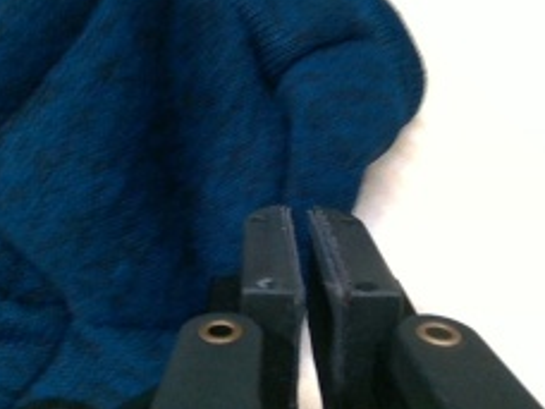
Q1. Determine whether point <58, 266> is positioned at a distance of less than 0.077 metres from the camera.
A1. No

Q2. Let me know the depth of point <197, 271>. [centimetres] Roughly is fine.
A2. 13 centimetres

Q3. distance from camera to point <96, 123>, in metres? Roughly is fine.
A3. 0.12 metres

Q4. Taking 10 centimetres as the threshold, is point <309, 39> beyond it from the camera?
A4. Yes

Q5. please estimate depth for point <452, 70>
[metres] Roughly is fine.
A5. 0.19 metres

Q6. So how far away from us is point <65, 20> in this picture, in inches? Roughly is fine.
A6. 5 inches

